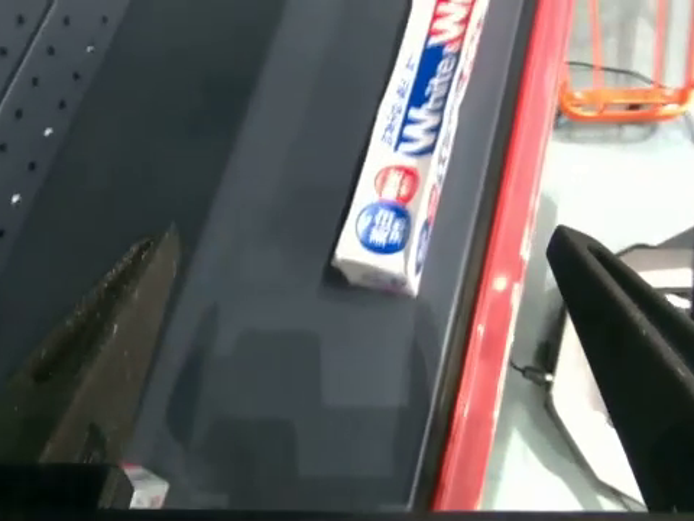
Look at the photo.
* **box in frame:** Yes
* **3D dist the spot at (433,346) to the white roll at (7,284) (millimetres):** White roll not found
